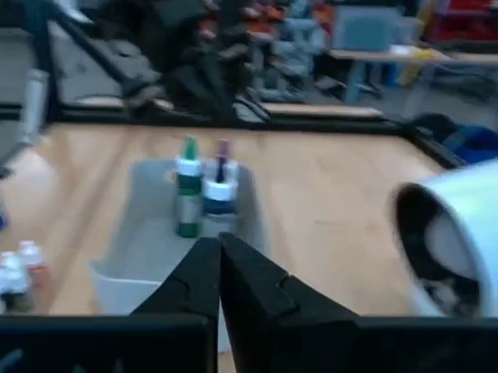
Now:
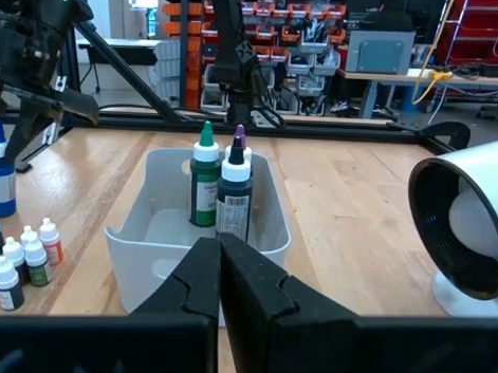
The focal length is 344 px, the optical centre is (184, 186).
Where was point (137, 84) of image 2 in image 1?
[116, 74]
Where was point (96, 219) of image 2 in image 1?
[80, 231]
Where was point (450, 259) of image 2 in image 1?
[428, 277]
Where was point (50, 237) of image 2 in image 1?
[34, 260]
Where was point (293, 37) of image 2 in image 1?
[279, 14]
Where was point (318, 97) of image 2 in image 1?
[304, 77]
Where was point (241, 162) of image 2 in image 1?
[225, 179]
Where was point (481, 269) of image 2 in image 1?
[456, 291]
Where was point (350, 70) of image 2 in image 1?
[336, 47]
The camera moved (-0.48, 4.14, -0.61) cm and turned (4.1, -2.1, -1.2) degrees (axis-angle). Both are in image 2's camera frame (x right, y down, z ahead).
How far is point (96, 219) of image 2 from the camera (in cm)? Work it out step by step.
In image 1: (80, 231)
Lens distortion: small
Without the rotation = (80, 231) rotated by (-4.1, 2.1, 1.2) degrees = (91, 254)
Shift in y = 254 − 219 = 35 px
Pixels from centre = 254 − 186 = 68 px
Depth = (focal length × move down − pixels from centre × move ahead) / shift = (344 × 4.14 − 68 × (-0.61)) / 35 = (1424.16 − (-41.48)) / 35 = 1465.64 / 35 = 41.9 cm
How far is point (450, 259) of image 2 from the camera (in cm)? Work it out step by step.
In image 1: (428, 277)
Lens distortion: small
Without the rotation = (428, 277) rotated by (-4.1, 2.1, 1.2) degrees = (451, 312)
Shift in y = 312 − 259 = 53 px
Pixels from centre = 312 − 186 = 126 px
Depth = (focal length × move down − pixels from centre × move ahead) / shift = (344 × 4.14 − 126 × (-0.61)) / 53 = (1424.16 − (-76.86)) / 53 = 1501.02 / 53 = 28.3 cm
